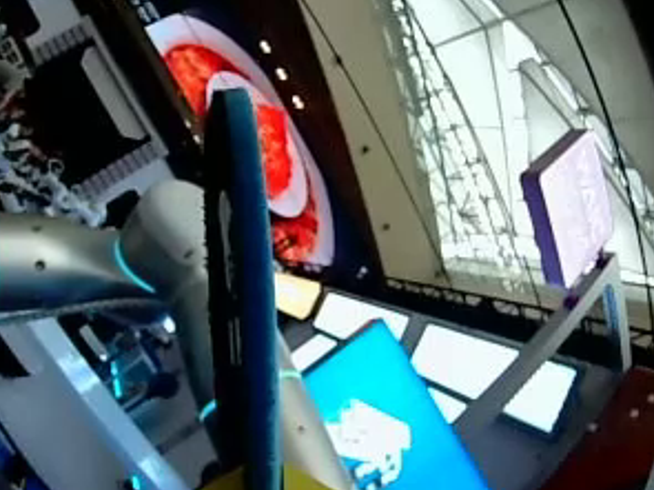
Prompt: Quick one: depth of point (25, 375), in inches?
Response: 111.8 in

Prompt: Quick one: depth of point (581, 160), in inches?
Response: 80.5 in

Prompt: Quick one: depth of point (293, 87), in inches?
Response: 265.4 in

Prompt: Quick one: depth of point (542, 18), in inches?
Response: 179.5 in

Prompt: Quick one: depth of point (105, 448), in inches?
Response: 150.2 in

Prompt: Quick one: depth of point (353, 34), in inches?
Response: 250.3 in

